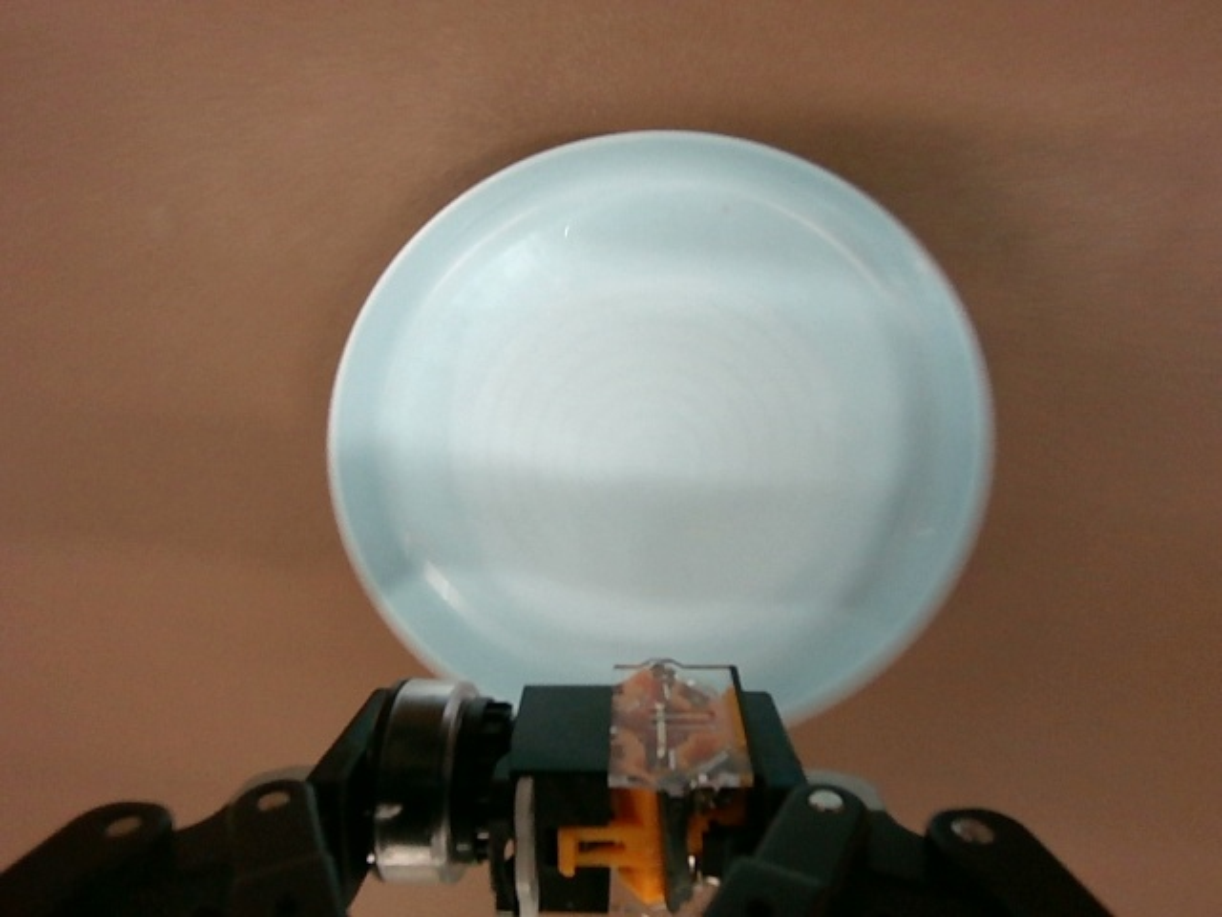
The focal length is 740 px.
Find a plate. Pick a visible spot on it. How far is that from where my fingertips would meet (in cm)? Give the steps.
Where the fingertips would meet: at (570, 746), depth ≈ 16.4 cm
Plate: at (659, 402), depth ≈ 21.8 cm
Ahead = object depth − fingertip depth = 21.8 − 16.4 = 5.4 cm
Right of the fingertips ≈ 2.3 cm
Down from the fingertips ≈ -8.1 cm
Straight-line distance = √(ahead² + right² + down²) = √(5.4² + 2.3² + (-8.1)²) = 10.0 cm
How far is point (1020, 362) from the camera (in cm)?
21.6
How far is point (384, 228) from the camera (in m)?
0.204
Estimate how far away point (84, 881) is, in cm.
9.2
